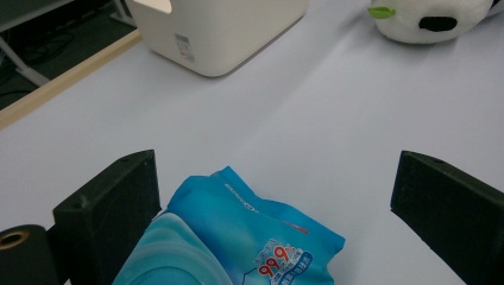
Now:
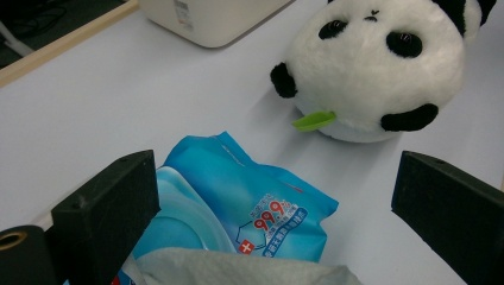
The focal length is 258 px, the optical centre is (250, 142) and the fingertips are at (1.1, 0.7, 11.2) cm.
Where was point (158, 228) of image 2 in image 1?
[161, 278]
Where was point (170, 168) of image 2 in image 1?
[173, 214]
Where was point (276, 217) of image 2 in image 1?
[281, 264]
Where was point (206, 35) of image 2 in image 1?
[208, 64]
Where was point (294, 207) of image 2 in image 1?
[299, 252]
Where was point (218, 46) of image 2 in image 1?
[220, 75]
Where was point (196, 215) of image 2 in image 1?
[201, 264]
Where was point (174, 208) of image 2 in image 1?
[177, 256]
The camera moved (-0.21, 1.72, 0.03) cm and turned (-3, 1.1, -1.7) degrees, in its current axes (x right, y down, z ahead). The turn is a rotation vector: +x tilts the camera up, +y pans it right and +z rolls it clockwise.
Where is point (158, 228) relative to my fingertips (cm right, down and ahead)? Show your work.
Same point in image 1: (161, 278)
Lens distortion: small
Without the rotation = (161, 278) rotated by (3, -1.1, 1.7) degrees = (154, 259)
Parallax in y = 259 - 228 = 31 px
Pixels from centre = 259 - 142 = 117 px
Depth = (focal length × move down - pixels from centre × move ahead) / parallax = (258 × 1.72 - 117 × 0.03) / 31 = (443.76 - 3.51) / 31 = 440.25 / 31 = 14.2 cm
Right of the camera = (x - centre x) × depth / focal length = (158 - 250) × 14.2 / 258 = -5.1 cm
Down from the camera = (y - centre y) × depth / focal length = (228 - 142) × 14.2 / 258 = 4.7 cm
From the fingertips = (right, down, depth) - fingertips = (-5.1, 4.7, 14.2) - (1.1, 0.7, 11.2) = (-6.2, 4.0, 3.0) cm
Between the fingers? no
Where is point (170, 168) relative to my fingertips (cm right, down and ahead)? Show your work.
Same point in image 1: (173, 214)
Lens distortion: small
Without the rotation = (173, 214) rotated by (3, -1.1, 1.7) degrees = (167, 198)
Parallax in y = 198 - 168 = 30 px
Pixels from centre = 198 - 142 = 56 px
Depth = (focal length × move down - pixels from centre × move ahead) / parallax = (258 × 1.72 - 56 × 0.03) / 30 = (443.76 - 1.68) / 30 = 442.08 / 30 = 14.7 cm
Right of the camera = (x - centre x) × depth / focal length = (170 - 250) × 14.7 / 258 = -4.6 cm
Down from the camera = (y - centre y) × depth / focal length = (168 - 142) × 14.7 / 258 = 1.5 cm
From the fingertips = (right, down, depth) - fingertips = (-4.6, 1.5, 14.7) - (1.1, 0.7, 11.2) = (-5.7, 0.8, 3.5) cm
Between the fingers? no
